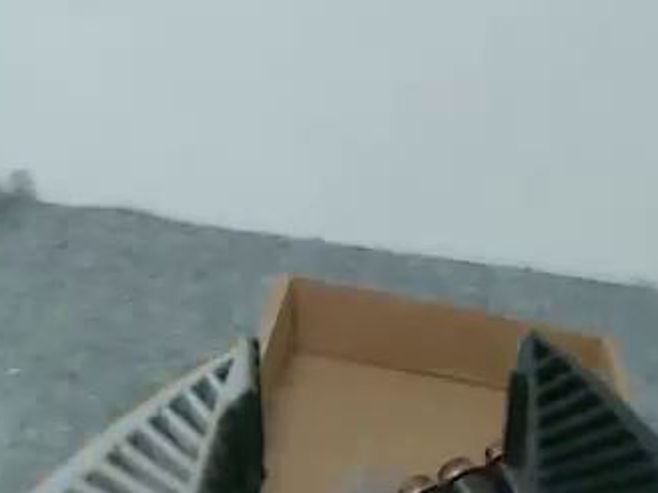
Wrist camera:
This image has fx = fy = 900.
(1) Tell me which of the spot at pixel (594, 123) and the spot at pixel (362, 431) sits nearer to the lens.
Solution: The spot at pixel (362, 431).
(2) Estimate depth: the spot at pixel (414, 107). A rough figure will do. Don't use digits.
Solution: Fifty-four centimetres.
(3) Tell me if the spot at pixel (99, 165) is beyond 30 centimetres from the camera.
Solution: Yes.
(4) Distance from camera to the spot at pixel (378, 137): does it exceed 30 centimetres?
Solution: Yes.
